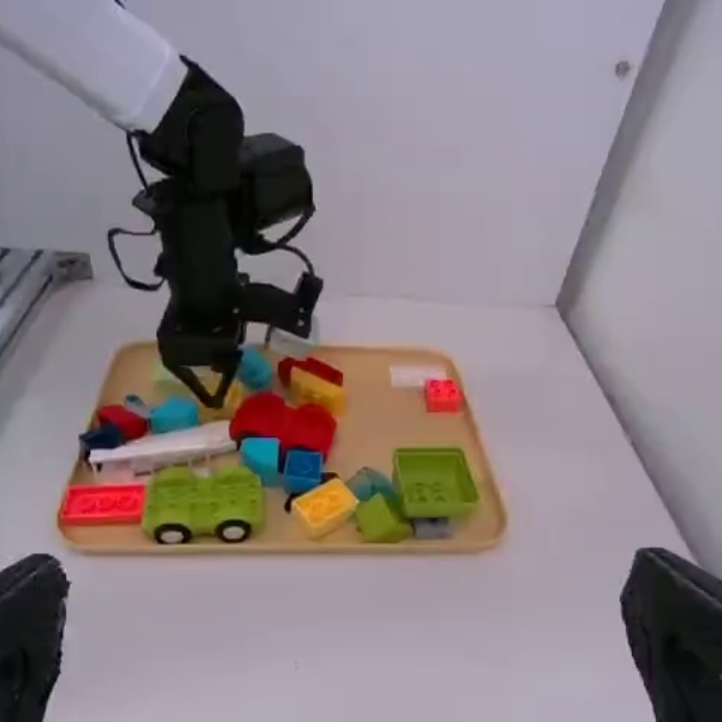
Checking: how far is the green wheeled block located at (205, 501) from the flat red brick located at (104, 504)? 8.6 centimetres.
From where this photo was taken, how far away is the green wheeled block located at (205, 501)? 48.4 centimetres.
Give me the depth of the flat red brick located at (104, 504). 48.9 centimetres.
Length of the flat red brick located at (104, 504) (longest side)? 6.6 centimetres.
